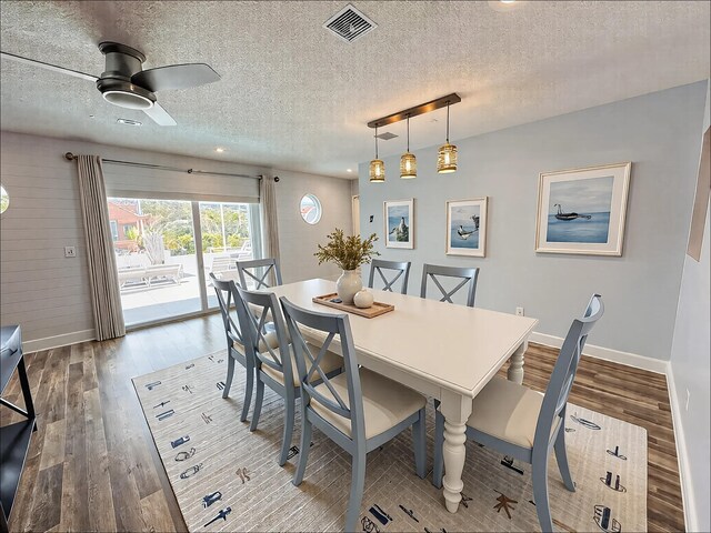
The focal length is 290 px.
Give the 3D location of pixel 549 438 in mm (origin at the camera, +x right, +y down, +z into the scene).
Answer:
(808, 716, 1229)

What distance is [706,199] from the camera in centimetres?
192

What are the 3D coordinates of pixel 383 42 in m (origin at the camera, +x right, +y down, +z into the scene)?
(0.17, -1.34, 1.76)

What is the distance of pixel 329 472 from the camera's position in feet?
5.61

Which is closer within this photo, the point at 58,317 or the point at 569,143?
the point at 569,143

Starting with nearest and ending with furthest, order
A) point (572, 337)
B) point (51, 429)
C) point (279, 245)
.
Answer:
point (572, 337), point (51, 429), point (279, 245)

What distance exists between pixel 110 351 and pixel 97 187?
205 centimetres

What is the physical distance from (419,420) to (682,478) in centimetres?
145

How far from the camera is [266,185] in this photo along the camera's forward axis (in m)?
5.33

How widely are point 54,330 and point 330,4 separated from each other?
4653mm

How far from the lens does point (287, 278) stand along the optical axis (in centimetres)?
589

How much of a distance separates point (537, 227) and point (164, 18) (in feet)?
11.6

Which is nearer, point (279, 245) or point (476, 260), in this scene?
point (476, 260)

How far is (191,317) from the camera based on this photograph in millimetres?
4730

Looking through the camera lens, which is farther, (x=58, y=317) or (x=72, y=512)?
(x=58, y=317)

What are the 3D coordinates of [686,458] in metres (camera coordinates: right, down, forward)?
(1.81, 1.05, 1.61)

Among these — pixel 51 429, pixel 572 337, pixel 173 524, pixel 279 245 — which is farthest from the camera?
pixel 279 245

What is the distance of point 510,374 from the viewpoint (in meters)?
1.90

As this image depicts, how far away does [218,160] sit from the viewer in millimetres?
4840

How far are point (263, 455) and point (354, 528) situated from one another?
2.56 ft

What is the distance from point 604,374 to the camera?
2680 millimetres

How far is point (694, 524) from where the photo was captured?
1.29m

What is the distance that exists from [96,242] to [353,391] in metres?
4.21
